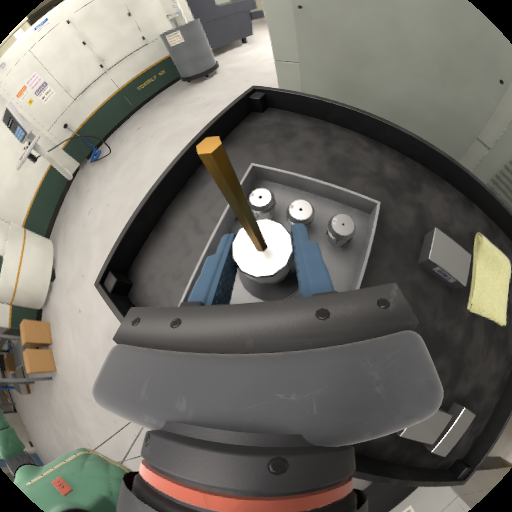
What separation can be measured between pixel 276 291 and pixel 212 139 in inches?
5.60

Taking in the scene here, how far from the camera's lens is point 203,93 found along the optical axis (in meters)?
1.88

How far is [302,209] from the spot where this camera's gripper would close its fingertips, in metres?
0.09

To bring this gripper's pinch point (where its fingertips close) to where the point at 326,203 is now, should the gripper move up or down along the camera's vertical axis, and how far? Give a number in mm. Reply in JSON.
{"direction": "up", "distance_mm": 59}

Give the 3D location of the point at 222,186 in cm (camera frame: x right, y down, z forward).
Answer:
(-1.1, -2.3, 6.2)

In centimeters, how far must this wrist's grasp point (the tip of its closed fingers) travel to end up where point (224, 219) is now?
10.9

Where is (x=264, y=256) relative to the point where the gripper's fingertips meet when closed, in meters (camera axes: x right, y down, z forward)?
(-0.001, 0.013, -0.025)

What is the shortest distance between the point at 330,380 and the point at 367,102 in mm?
754

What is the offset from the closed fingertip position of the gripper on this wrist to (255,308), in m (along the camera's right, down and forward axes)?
(-0.007, 0.030, -0.087)

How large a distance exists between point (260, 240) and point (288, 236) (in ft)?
0.08

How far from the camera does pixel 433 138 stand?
383 millimetres

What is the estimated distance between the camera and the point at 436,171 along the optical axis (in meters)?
0.23

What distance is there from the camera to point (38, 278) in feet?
4.37

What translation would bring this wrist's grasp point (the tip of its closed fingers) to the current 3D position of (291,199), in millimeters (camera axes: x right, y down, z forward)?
(42, -65, 113)

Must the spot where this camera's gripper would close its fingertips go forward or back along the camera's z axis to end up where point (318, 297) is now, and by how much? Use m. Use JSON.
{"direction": "back", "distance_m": 0.089}

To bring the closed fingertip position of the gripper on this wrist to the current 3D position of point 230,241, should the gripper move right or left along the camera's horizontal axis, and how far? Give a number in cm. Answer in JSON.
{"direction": "left", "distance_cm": 2.5}

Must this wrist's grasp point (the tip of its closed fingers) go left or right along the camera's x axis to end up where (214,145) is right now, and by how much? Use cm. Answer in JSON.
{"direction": "left", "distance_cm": 1.8}

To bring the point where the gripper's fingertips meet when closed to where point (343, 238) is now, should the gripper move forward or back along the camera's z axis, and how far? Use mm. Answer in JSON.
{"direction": "forward", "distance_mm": 49}

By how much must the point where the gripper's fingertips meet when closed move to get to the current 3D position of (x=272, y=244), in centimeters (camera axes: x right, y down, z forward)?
(0.4, 0.5, -2.4)

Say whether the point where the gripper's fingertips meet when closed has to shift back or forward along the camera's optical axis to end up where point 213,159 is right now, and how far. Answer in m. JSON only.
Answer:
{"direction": "back", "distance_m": 0.103}
